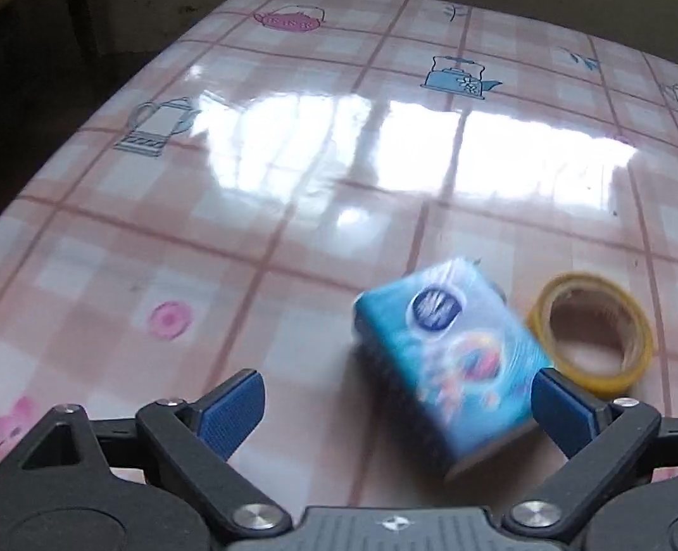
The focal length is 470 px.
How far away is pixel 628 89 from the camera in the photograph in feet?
1.090

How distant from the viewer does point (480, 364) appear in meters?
0.157

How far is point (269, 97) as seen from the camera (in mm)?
299

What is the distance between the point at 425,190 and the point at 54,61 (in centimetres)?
127.4

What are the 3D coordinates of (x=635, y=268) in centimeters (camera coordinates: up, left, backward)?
(0.3, -15.5, -21.4)

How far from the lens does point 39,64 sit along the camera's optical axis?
1.038m

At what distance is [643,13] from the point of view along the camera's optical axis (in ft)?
2.541

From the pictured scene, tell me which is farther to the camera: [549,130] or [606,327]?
[549,130]

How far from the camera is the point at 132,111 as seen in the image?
0.940ft

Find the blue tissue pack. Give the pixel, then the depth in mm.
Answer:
(449, 357), 159 mm

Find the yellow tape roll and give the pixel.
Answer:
(594, 335)

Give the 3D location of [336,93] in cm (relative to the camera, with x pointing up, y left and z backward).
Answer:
(12.3, 0.4, -30.3)

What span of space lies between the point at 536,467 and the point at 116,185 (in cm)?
25.0

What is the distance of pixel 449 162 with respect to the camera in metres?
0.261

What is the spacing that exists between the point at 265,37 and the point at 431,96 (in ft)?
0.516

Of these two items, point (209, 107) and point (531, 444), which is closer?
point (531, 444)

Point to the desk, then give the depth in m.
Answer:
(288, 240), 0.224 m

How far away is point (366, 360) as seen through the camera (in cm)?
18.7

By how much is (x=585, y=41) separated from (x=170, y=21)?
38.83 inches

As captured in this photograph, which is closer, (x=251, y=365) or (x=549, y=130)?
(x=251, y=365)
